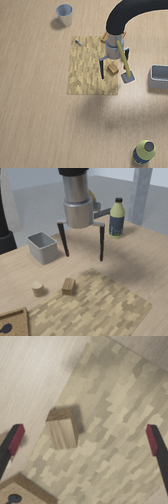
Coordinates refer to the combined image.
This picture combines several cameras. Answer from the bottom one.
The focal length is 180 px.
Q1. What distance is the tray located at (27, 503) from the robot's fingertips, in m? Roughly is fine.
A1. 0.28

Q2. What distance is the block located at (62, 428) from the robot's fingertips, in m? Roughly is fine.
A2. 0.08

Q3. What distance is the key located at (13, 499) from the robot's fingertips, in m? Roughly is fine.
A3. 0.27

